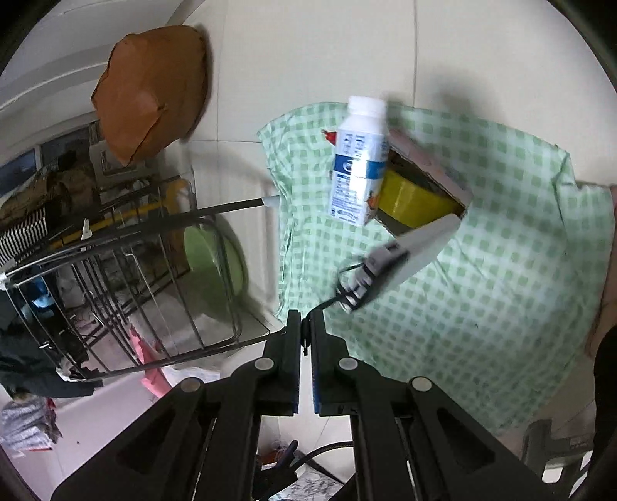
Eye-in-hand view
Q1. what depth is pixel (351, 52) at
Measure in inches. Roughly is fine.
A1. roughly 8 inches

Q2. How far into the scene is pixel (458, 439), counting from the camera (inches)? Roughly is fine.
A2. roughly 2 inches

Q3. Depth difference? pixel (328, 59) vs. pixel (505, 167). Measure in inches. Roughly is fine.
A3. roughly 3 inches

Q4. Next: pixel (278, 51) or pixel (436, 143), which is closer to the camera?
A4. pixel (436, 143)

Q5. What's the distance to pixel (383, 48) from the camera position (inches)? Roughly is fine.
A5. roughly 7 inches

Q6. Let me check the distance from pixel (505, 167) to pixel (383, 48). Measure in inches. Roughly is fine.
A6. roughly 6 inches

